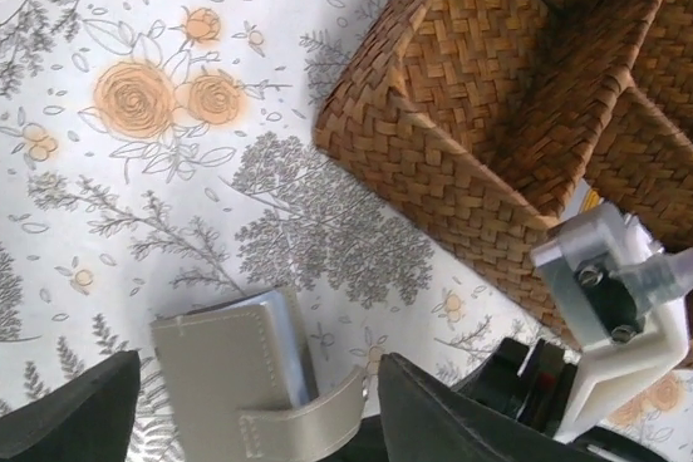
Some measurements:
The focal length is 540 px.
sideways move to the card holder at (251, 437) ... Left: 4 millimetres
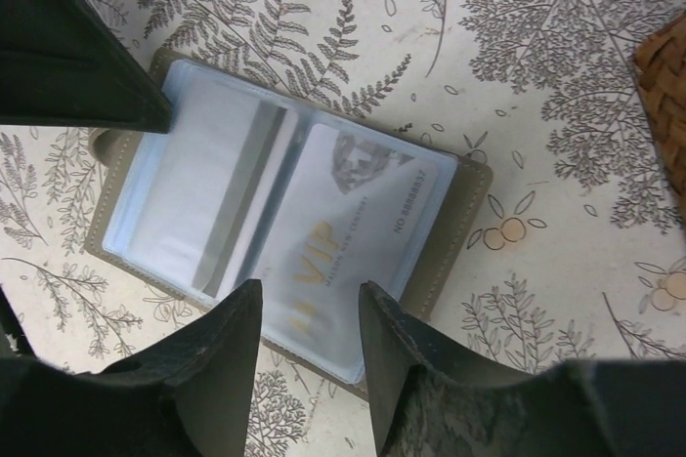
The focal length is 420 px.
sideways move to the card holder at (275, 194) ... Left: 15 millimetres
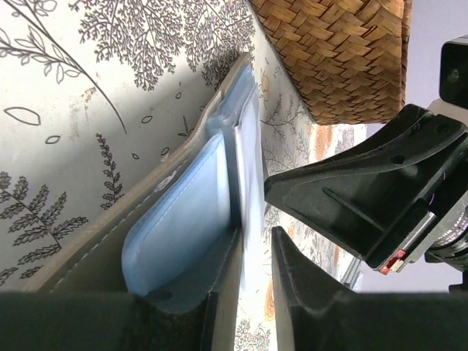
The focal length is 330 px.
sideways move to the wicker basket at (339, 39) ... Right: 47 millimetres
